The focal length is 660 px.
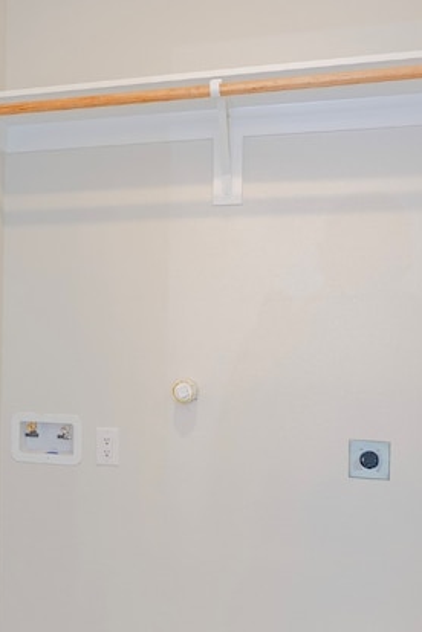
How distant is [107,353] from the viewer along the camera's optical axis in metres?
2.09

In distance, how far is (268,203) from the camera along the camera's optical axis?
2.01 metres

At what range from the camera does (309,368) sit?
200 centimetres

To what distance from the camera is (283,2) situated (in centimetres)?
203

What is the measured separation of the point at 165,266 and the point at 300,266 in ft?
1.33

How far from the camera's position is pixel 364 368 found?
6.50 feet

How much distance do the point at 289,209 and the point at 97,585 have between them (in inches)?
52.6

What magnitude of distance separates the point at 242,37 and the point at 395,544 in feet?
5.13

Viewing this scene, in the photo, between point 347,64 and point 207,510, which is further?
point 207,510

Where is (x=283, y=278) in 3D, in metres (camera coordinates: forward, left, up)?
(2.01, -0.21, 0.11)

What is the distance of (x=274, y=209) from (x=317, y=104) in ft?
1.05

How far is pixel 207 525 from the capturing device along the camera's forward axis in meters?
2.04

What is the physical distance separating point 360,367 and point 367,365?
0.07 feet

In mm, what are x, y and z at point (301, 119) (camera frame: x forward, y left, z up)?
(1988, -254, 572)

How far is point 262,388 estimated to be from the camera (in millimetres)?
2018

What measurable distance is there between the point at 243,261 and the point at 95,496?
888mm

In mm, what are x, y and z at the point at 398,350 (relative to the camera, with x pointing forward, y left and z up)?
(1972, -522, -99)

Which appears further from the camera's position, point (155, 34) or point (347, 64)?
point (155, 34)

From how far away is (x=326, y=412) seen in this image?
1.99 m

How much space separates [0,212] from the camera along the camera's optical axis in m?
2.12
